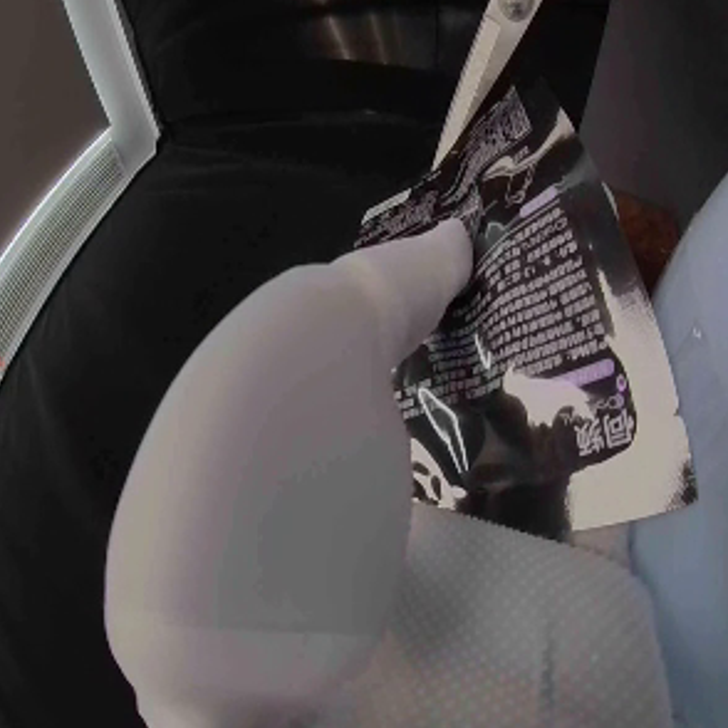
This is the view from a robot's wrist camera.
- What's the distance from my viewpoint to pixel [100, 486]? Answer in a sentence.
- The distance between the lens and pixel [100, 486] is 26.7 in.
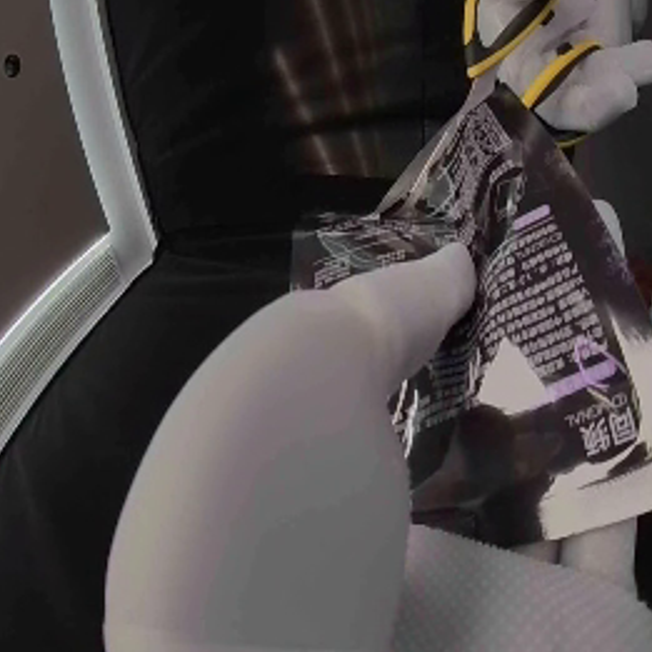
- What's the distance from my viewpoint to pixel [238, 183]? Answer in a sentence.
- The distance between the lens and pixel [238, 183] is 53.1 in.
